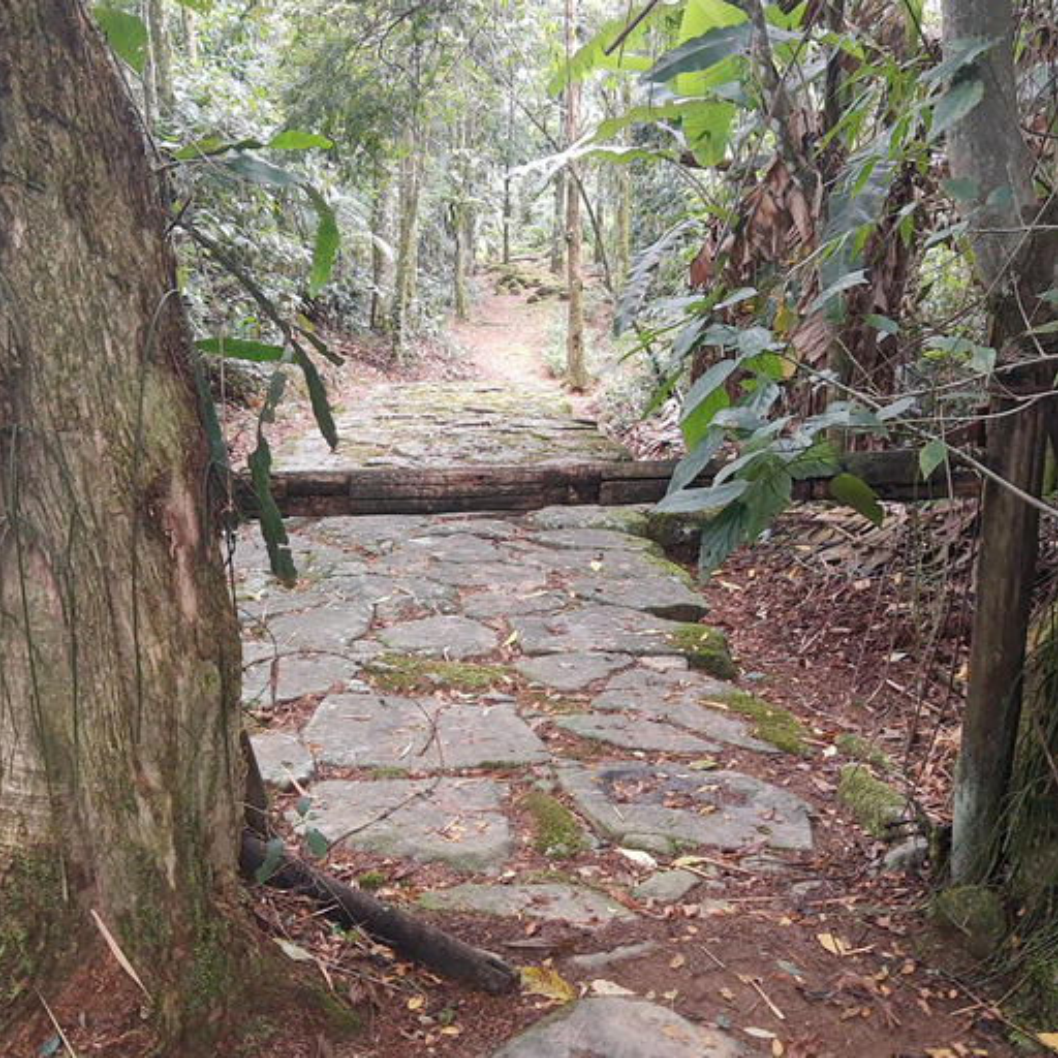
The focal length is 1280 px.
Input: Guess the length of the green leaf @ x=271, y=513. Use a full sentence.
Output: Judging from the image, the green leaf @ x=271, y=513 is about 0.32 metres long.
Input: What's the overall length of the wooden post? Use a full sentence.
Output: The actual length of the wooden post is close to 1.06 metres.
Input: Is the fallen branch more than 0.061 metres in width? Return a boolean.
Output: True
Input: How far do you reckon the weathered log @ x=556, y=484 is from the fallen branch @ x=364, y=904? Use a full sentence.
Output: The Euclidean distance from the weathered log @ x=556, y=484 to the fallen branch @ x=364, y=904 measures 1.23 metres.
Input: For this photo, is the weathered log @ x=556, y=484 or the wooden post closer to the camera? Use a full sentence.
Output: Looking at the weathered log @ x=556, y=484 and the wooden post, what sits nearer the lens is the wooden post.
